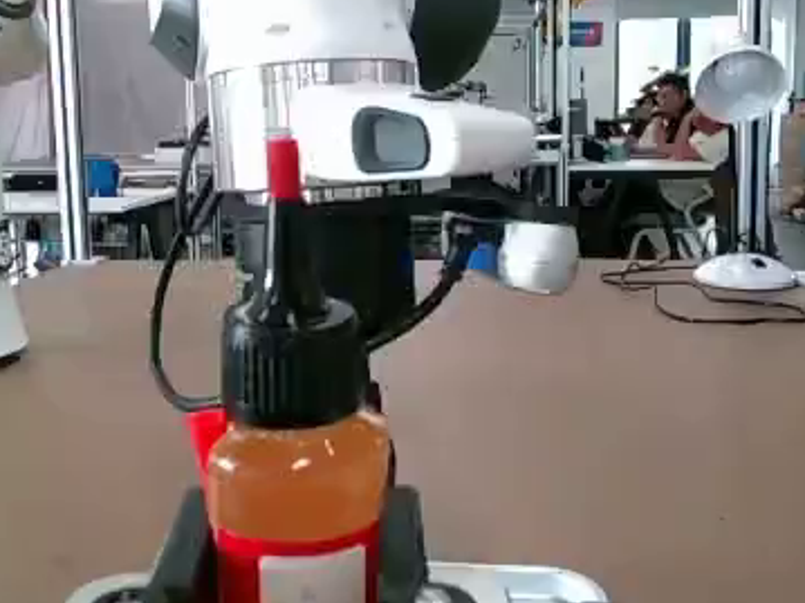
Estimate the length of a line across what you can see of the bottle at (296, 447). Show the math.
True size ≈ 2.5 cm
Endpoints: (215, 442), (387, 454)
Size in the image = √((387 − 215)² + (454 − 442)²) = 172 px
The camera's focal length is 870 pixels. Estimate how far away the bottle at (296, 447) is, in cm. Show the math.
Distance from the camera = focal length × true size ÷ size in the image = 870 × 2.5 ÷ 172 = 12.6 cm
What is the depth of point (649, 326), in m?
1.010
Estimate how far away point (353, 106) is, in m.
0.307
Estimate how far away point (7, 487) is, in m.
0.603
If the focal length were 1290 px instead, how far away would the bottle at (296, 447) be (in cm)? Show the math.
Distance from the camera = focal length × true size ÷ size in the image = 1290 × 2.5 ÷ 172 = 18.8 cm
